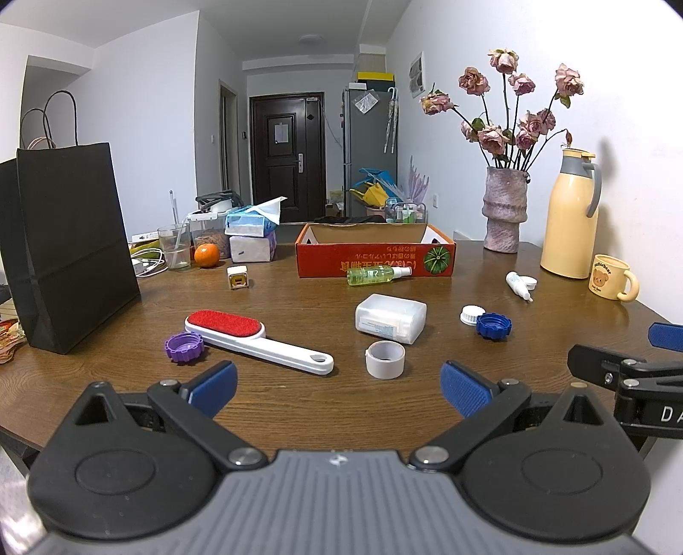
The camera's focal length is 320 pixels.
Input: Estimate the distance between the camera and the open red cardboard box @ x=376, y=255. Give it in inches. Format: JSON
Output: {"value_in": 25.2}
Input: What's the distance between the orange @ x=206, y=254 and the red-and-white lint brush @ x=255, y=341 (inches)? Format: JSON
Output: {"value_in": 16.7}
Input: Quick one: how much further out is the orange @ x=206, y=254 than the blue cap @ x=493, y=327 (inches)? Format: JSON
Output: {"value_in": 11.7}
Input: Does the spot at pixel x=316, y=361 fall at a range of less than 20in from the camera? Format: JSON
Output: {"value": true}
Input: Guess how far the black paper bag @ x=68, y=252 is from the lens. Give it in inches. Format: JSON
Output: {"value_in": 14.9}
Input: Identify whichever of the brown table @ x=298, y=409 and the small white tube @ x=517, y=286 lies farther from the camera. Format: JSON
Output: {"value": "small white tube"}
